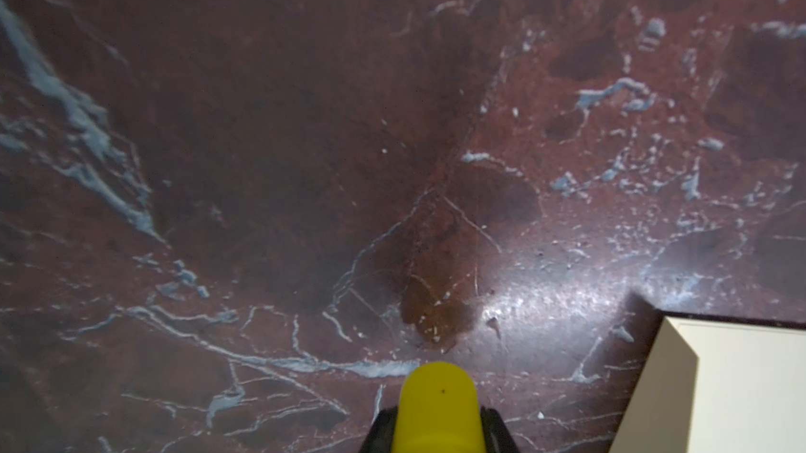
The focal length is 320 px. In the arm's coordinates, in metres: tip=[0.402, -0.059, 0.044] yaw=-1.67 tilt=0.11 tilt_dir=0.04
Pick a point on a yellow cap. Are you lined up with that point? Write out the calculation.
Yellow cap: at (438, 440)
Spot straight below the gripper: (436, 422)
Gap right in the picture ≈ 0.000 m
Gap up in the picture ≈ 0.012 m, after correcting for the viewing angle (in raw pixels, the point is below the landing spot)
Picture right, in the arm's axes = (cos(yaw), sin(yaw)) = (cos(-1.67), sin(-1.67)) = (-0.099, -0.995)
Picture up, in the arm's axes = (-sin(yaw), cos(yaw)) = (0.995, -0.099)
Move = gap right * picture right + gap up * picture up = 0.000 * (-0.099, -0.995) + 0.012 * (0.995, -0.099) = (0.012, -0.001) m
New position = tip + move = (0.402, -0.059) + (0.012, -0.001) = (0.414, -0.060) m
Distance to move = sqrt(0.012^2 + (-0.001)^2) = 0.012 m
Lined up (within 0.02 m)? 0.012 < 0.02, so yes
